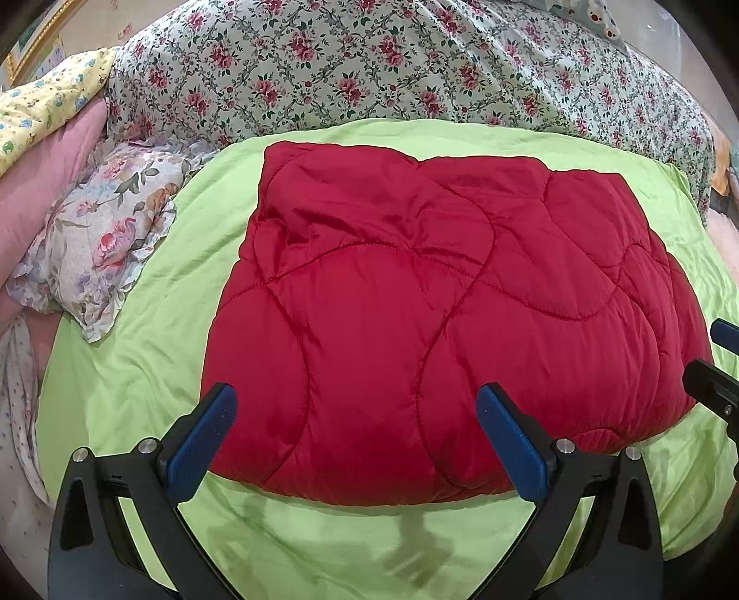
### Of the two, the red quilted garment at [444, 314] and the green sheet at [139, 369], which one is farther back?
Probably the green sheet.

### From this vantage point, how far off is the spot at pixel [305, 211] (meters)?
Its depth is about 0.210 m.

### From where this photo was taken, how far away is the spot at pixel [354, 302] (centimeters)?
I'd say 16.8 cm.

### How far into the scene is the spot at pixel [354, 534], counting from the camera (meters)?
Around 0.164 m.

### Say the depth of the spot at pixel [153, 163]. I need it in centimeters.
Roughly 37.7 cm.

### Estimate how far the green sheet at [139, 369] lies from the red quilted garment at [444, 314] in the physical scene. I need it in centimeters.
33.3 cm

